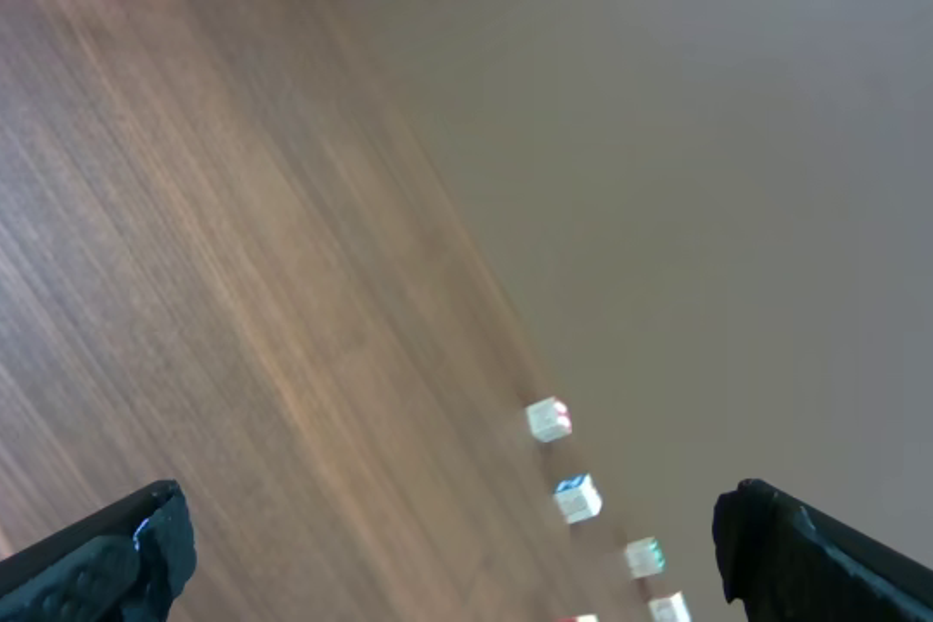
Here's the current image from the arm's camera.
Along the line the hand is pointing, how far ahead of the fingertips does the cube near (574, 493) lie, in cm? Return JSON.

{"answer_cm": 30.5}

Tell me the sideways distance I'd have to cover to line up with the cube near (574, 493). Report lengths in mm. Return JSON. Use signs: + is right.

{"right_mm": 97}

